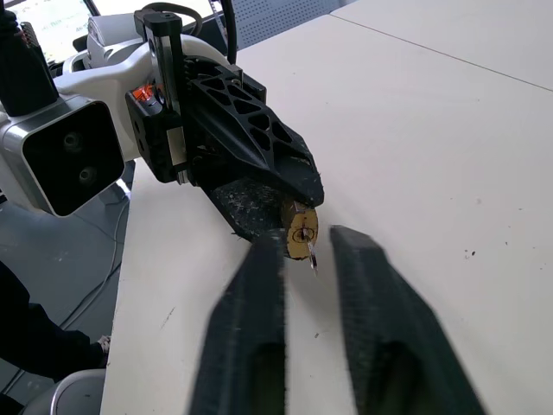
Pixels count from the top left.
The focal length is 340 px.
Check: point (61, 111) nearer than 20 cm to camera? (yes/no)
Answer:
Yes.
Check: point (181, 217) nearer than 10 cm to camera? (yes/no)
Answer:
No.
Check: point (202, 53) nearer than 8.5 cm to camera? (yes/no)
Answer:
No.
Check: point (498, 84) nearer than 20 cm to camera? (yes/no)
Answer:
No.
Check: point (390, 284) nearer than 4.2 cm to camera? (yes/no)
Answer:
No.
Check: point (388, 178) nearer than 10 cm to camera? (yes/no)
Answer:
No.
